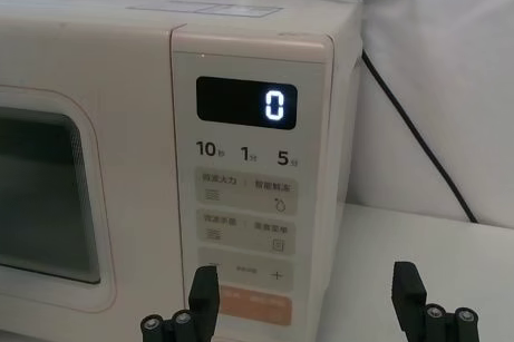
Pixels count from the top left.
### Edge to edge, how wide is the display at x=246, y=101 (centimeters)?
2.3 cm

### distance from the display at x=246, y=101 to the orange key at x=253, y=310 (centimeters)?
13.2 cm

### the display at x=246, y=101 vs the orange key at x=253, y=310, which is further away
the orange key

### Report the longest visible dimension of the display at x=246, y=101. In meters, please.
0.052 m

